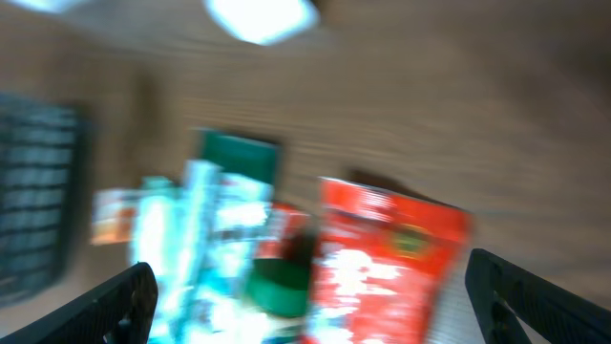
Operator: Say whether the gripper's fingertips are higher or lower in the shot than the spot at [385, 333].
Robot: higher
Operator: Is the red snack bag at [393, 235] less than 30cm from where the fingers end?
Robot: yes
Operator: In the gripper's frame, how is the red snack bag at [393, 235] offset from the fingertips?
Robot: 6.9cm to the right, 7.2cm down, 12.3cm forward
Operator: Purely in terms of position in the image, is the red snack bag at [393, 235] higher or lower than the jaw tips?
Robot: higher
